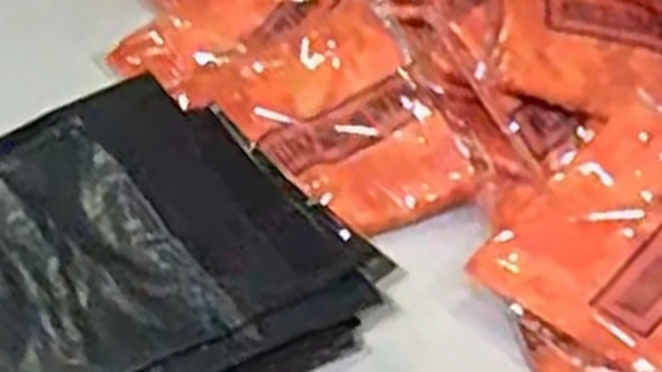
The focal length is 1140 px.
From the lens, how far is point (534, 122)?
578 mm

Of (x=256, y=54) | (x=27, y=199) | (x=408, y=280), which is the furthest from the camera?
(x=256, y=54)

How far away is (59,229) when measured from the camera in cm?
48.2

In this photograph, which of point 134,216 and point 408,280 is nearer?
point 134,216

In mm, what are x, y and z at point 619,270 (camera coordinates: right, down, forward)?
(123, 36, 518)

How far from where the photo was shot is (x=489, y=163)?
577mm

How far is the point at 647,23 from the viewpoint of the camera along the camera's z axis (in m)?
0.587

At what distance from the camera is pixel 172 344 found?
17.76 inches

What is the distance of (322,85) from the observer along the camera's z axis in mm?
585

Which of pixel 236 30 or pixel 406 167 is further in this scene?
pixel 236 30

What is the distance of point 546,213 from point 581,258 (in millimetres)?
26

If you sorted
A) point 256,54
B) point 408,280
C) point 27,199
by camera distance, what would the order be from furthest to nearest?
point 256,54 → point 408,280 → point 27,199

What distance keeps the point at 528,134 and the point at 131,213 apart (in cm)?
20.4

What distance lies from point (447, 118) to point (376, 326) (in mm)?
120

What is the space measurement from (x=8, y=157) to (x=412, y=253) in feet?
0.649

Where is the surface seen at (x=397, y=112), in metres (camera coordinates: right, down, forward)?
(0.033, -0.037, 0.582)

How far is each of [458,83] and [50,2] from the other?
0.284 meters

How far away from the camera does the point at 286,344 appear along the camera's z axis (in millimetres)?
463

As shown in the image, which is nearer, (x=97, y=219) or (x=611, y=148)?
(x=97, y=219)

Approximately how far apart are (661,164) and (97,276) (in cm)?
26.4

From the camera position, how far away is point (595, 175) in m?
0.541

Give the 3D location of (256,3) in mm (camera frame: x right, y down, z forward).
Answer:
(-42, -103, 642)

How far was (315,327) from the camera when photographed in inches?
18.83
